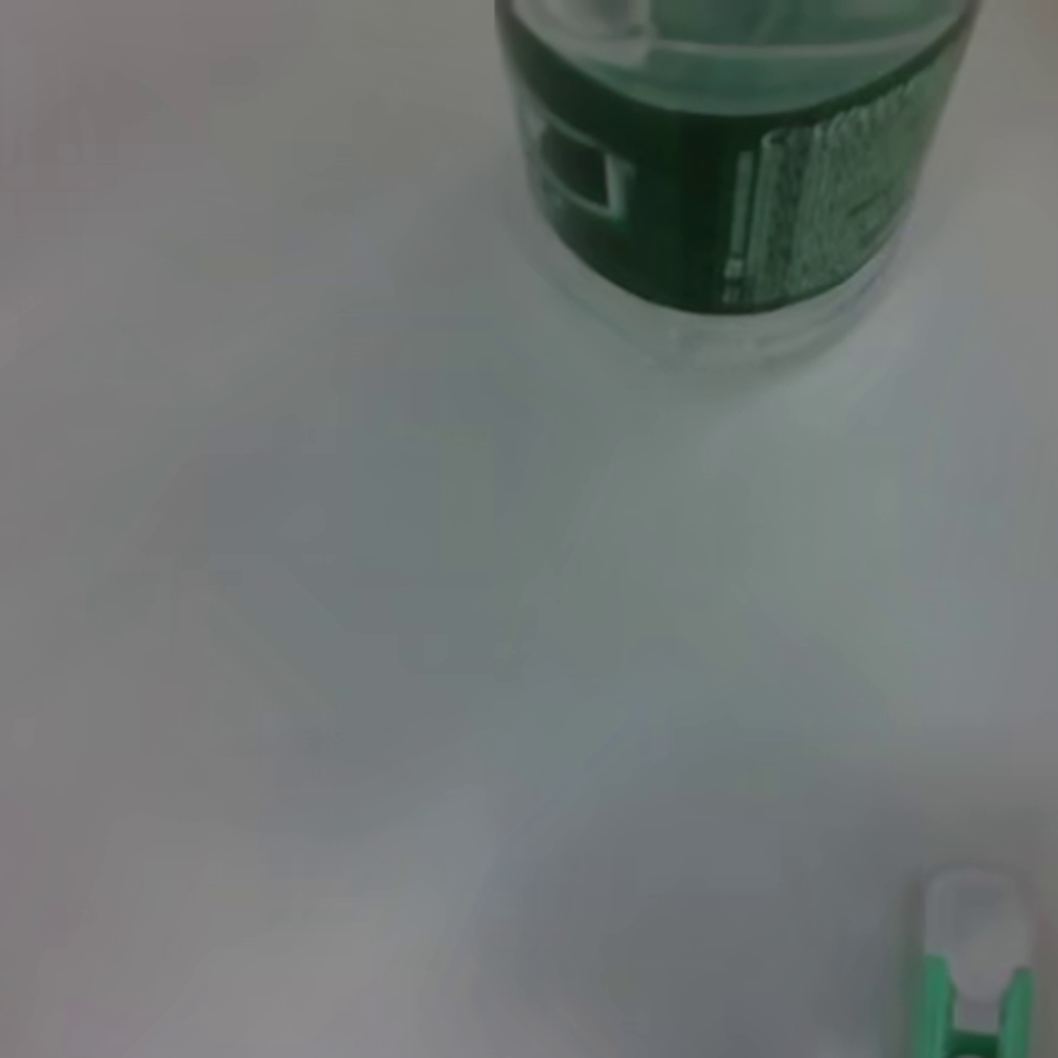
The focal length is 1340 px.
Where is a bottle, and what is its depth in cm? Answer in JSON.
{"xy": [731, 157], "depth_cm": 15.3}
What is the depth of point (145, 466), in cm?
22.3
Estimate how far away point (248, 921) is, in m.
0.20
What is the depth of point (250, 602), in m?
0.22
